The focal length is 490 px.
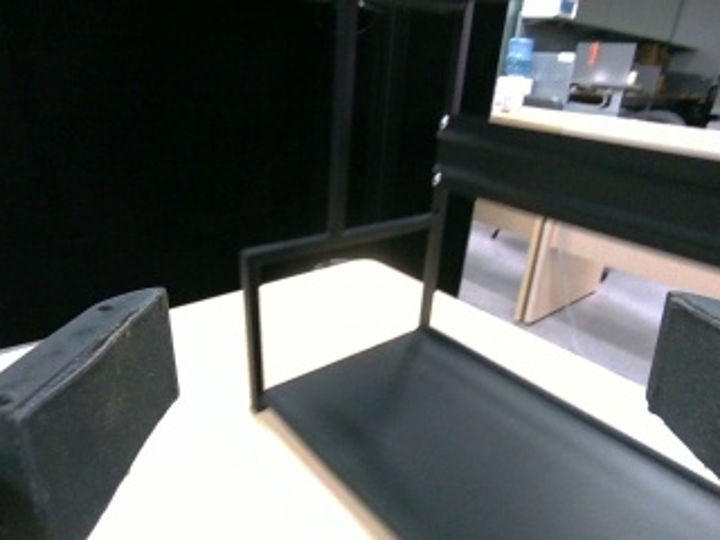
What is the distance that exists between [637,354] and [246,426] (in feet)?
5.461

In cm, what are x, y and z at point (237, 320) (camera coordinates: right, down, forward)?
(-12.4, 5.1, 49.7)

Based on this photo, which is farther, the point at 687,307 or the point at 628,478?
the point at 628,478

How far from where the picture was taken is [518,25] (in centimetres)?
500.6

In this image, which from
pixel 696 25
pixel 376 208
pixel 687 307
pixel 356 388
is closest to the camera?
pixel 687 307

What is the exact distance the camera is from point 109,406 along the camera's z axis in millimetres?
71

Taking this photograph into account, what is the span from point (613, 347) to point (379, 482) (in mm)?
1628

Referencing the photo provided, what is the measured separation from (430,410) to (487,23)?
100.8 cm

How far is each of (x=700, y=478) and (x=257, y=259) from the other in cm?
33.3

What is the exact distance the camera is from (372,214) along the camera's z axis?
1102 millimetres

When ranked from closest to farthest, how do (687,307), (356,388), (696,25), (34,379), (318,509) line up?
1. (34,379)
2. (687,307)
3. (318,509)
4. (356,388)
5. (696,25)

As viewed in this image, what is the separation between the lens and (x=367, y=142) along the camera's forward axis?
107.8cm

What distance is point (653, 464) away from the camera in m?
0.342

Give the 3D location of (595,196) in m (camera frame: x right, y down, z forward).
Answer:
(0.148, -0.046, 0.307)

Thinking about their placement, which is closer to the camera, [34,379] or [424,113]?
[34,379]

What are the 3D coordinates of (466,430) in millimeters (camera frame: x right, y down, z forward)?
(79, 118, 359)

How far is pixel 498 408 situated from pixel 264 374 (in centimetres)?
19.2

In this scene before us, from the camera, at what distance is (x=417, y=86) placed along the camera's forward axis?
110.0 cm

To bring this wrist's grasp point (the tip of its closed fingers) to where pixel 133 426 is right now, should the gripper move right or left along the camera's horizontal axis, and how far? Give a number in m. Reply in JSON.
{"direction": "left", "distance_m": 0.046}

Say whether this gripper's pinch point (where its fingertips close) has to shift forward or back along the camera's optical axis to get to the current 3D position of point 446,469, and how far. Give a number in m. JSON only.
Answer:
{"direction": "forward", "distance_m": 0.212}

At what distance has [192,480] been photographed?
30.9 centimetres

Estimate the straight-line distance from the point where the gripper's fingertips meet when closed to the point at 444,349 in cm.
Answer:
36.1

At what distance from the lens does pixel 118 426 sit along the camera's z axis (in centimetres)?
7.3

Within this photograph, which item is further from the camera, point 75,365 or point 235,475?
point 235,475

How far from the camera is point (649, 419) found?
0.390 meters

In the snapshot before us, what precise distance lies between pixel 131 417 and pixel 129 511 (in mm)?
259

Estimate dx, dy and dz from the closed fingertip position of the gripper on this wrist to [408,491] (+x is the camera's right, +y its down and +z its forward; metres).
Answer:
(0.021, 0.132, 0.192)
